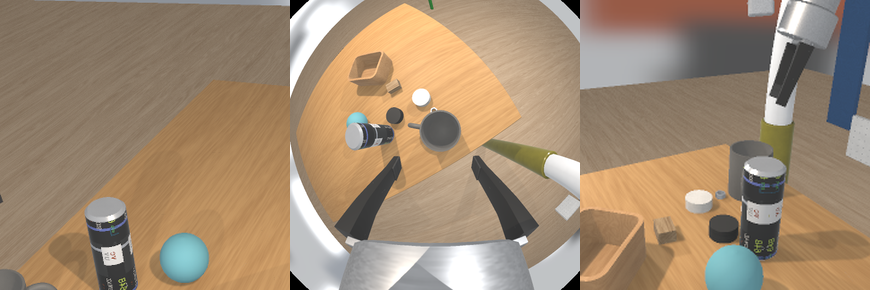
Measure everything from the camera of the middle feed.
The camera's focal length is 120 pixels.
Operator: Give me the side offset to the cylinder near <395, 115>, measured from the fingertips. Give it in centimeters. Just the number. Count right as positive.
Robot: -10.6
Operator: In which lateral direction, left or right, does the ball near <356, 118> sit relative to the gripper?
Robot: left
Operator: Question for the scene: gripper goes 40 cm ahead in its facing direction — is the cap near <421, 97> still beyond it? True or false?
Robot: false
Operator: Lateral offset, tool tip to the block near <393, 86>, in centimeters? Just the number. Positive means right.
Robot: -11.4
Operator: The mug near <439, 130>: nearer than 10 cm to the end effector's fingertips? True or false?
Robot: false
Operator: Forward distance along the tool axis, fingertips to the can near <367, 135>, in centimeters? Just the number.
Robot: 7.7
